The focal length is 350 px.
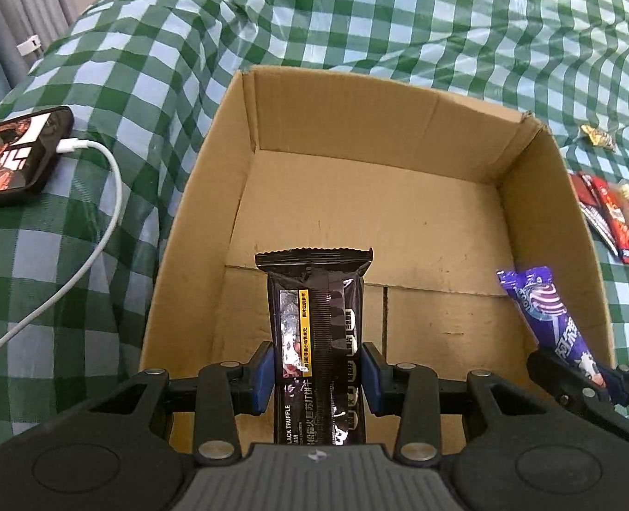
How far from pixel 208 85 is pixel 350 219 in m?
0.251

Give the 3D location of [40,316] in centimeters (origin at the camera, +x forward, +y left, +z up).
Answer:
(15.1, 16.0, -3.4)

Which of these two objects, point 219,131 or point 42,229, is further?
point 219,131

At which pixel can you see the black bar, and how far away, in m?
[316,309], 0.147 m

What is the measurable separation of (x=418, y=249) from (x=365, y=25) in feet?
1.208

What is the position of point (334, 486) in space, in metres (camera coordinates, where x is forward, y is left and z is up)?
(0.049, -0.003, -0.039)

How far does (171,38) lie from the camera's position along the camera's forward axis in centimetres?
28.7

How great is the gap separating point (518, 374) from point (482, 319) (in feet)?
0.199

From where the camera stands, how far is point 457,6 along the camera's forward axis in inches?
15.37

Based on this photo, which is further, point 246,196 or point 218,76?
point 218,76

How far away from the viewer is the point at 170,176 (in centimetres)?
29.6

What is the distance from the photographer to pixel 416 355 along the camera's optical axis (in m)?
0.254

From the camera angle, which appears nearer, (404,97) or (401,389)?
(401,389)

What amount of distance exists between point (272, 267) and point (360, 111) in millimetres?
191

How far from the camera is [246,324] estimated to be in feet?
0.847

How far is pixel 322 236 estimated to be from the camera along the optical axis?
29.6 cm

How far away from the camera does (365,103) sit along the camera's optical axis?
27.1cm

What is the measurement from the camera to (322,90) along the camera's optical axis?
0.864 feet
